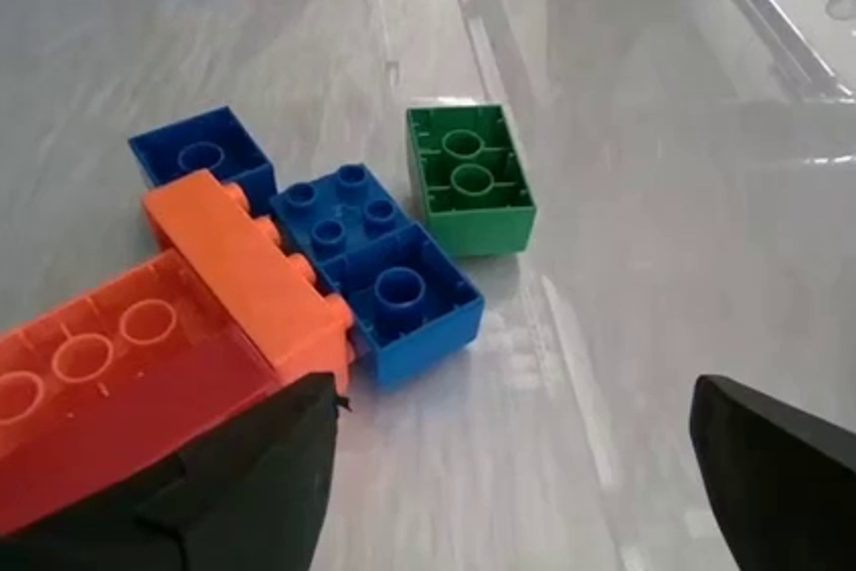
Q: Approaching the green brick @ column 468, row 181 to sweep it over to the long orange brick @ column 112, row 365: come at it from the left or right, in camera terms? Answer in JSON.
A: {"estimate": "right"}
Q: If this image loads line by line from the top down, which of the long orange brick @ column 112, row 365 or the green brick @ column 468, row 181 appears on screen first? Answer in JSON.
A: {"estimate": "the green brick"}
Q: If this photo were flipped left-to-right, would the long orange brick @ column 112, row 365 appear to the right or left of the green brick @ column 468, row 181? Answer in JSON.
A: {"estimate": "right"}
